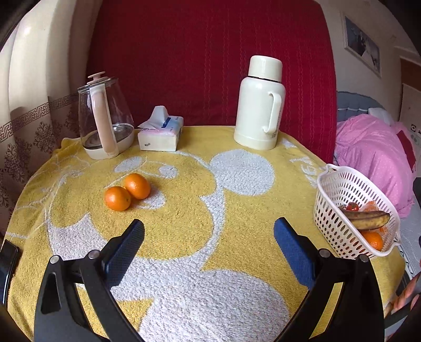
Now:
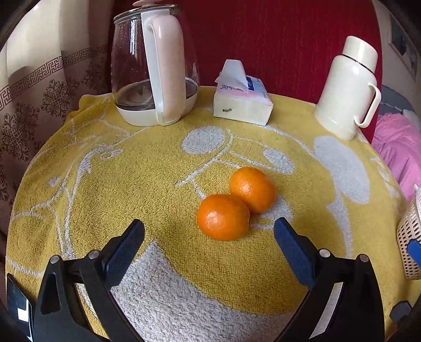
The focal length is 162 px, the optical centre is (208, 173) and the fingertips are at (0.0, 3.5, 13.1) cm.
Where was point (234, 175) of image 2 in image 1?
[126, 178]
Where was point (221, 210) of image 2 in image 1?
[112, 192]
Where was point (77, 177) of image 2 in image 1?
[58, 185]
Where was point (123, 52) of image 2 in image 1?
[84, 112]
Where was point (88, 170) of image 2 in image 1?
[64, 182]
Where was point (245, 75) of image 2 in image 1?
[166, 116]
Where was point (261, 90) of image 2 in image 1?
[172, 126]
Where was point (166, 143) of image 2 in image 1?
[106, 168]
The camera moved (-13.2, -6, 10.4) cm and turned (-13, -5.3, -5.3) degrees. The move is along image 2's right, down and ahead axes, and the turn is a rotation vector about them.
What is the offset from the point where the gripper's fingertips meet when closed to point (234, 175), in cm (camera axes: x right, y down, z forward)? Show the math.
Match in image 1: (126, 178)
Lens distortion: too large to triangulate
Estimated depth ≈ 14.1 cm
Right of the camera = (x − centre x) × depth / focal length = (234 − 208) × 14.1 / 162 = 2.3 cm
Down from the camera = (y − centre y) × depth / focal length = (175 − 173) × 14.1 / 162 = 0.2 cm
From the fingertips = (right, down, depth) − fingertips = (2.3, 0.2, 14.1) − (0.0, 3.5, 13.1) = (2.3, -3.3, 1.0) cm
Would the fingertips close on that exact spot? no
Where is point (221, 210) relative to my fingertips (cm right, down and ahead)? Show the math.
Match in image 1: (112, 192)
Lens distortion: too large to triangulate
Estimated depth ≈ 11.4 cm
Right of the camera = (x − centre x) × depth / focal length = (221 − 208) × 11.4 / 162 = 0.9 cm
Down from the camera = (y − centre y) × depth / focal length = (210 − 173) × 11.4 / 162 = 2.6 cm
From the fingertips = (right, down, depth) − fingertips = (0.9, 2.6, 11.4) − (0.0, 3.5, 13.1) = (0.9, -0.9, -1.7) cm
Would the fingertips close on that exact spot? maybe
